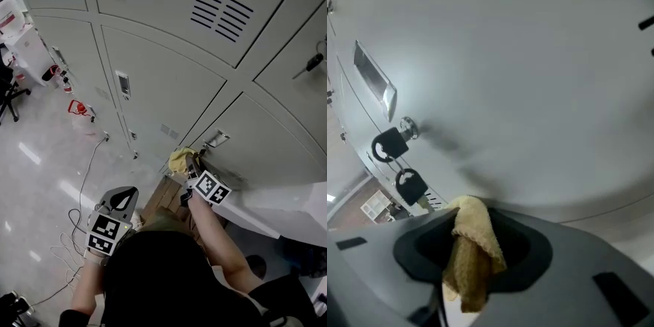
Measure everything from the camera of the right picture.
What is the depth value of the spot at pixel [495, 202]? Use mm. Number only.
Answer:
97
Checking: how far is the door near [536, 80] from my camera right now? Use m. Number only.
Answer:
0.036
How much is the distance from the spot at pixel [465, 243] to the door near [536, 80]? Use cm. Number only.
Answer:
10.7
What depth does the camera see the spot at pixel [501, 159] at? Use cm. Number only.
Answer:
6.6
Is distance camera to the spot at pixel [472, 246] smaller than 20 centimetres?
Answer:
Yep
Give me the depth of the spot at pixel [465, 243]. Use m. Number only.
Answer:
0.075
